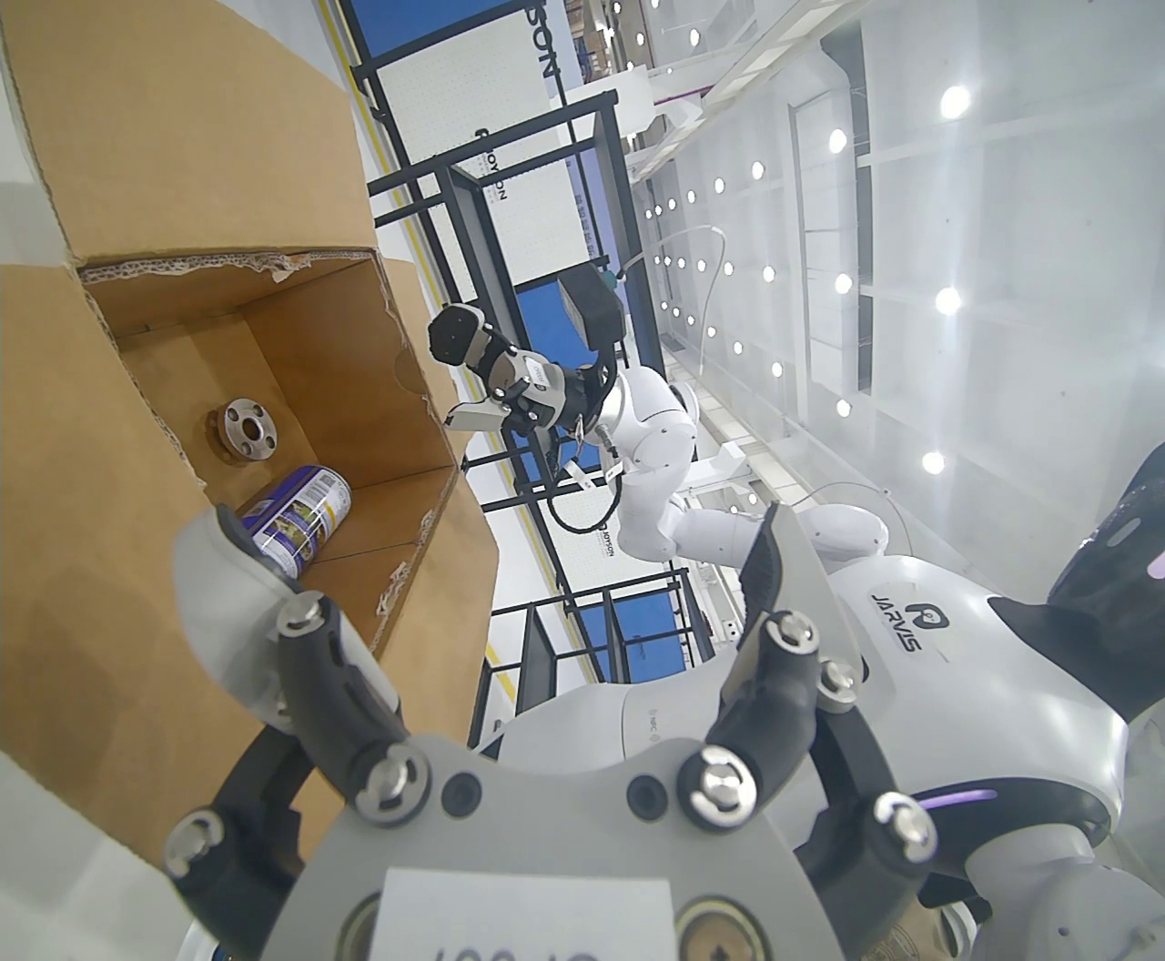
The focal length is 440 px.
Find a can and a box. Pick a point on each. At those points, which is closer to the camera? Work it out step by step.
Can: at (296, 515), depth ~ 35.3 cm
Box: at (348, 365), depth ~ 44.1 cm
Compare the depths: 35.3 < 44.1
Closer: can
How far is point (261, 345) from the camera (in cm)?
43.3
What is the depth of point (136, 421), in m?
0.15
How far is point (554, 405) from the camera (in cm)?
38.7
